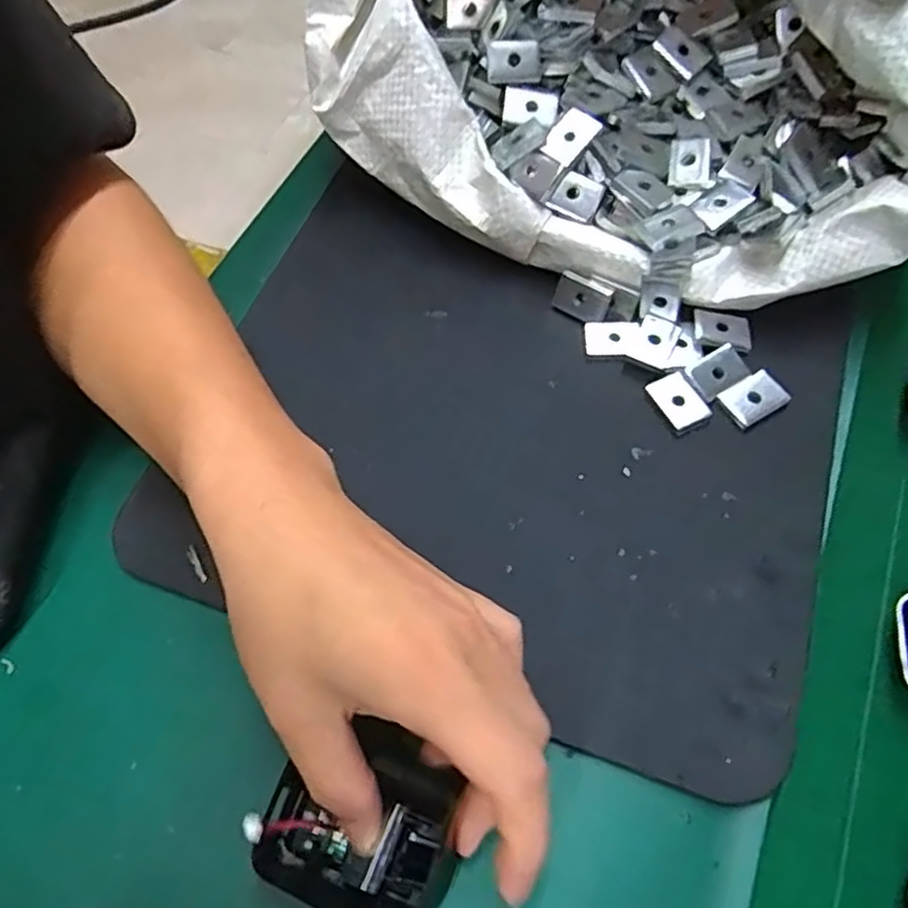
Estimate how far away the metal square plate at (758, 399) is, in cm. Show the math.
Endpoints: (727, 414), (778, 383)
Actual span ≈ 2.9 cm
Apparent span = √((778 - 727)² + (414 - 383)²) = 60 px
Focal length ≈ 680 px
Depth = focal length · actual span / apparent span = 680 · 2.9 / 60 = 32.9 cm
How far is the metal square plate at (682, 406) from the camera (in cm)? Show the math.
Endpoints: (660, 378), (696, 425)
Actual span ≈ 2.9 cm
Apparent span = √((696 - 660)² + (425 - 378)²) = 59 px
Depth = focal length · actual span / apparent span = 680 · 2.9 / 59 = 33.4 cm
